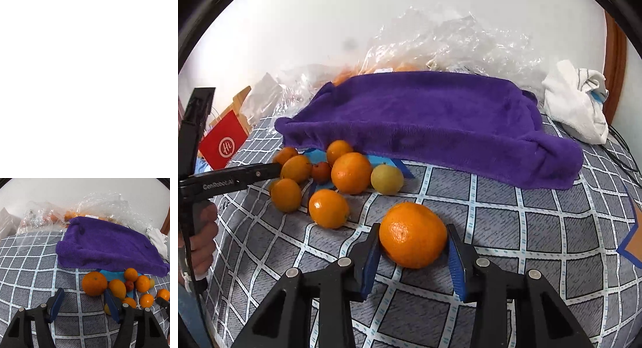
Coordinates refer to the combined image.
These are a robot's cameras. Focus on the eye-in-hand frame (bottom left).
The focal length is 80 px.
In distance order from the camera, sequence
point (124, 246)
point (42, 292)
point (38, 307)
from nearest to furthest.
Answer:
point (38, 307) < point (42, 292) < point (124, 246)

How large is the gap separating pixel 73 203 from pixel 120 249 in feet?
1.001

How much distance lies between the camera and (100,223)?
0.278m

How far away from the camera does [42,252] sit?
0.561 ft

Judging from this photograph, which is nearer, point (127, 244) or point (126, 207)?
point (127, 244)

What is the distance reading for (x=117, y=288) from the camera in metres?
0.116

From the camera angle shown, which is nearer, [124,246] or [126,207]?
[124,246]

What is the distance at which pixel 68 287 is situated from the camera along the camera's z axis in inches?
5.01

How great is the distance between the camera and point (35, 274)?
0.133m

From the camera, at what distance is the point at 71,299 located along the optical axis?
0.115m

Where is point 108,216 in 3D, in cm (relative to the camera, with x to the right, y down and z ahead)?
(11.4, -23.2, 34.1)

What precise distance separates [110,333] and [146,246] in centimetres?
36.0

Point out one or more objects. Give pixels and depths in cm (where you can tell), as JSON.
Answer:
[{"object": "purple towel", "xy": [109, 248], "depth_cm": 21.2}, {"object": "small orange", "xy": [163, 294]}, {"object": "long orange", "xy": [118, 288], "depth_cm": 11.5}]

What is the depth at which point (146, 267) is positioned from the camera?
0.544 ft

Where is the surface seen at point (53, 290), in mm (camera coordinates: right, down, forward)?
(-50, 44, 117)

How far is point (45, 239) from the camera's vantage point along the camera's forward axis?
0.200 meters

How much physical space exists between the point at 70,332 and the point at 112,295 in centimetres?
8.1

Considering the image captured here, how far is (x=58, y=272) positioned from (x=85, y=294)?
2.44 inches
